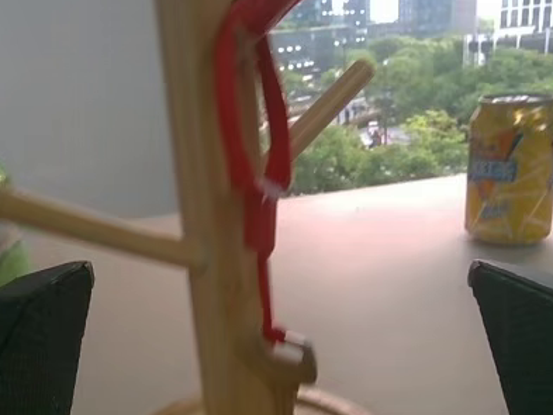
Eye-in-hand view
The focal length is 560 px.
Is the point at [283, 155] located more distant from the camera compared to the point at [210, 405]? Yes or no?
=> No
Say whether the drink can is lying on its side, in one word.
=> No
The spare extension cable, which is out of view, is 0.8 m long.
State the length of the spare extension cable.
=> 0.8 m
I need to know if the spot seen at [256, 141] is closer than 0.3 m to the camera. Yes or no?
=> Yes
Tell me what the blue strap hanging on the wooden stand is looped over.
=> The strap is red, not blue; it's looped over a wooden peg.
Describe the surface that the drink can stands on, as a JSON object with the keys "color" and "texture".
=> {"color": "pale pinkish white", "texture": "smooth"}
Between the spot seen at [256, 141] and the point at [249, 251], what's the distance in m?
=> 0.036
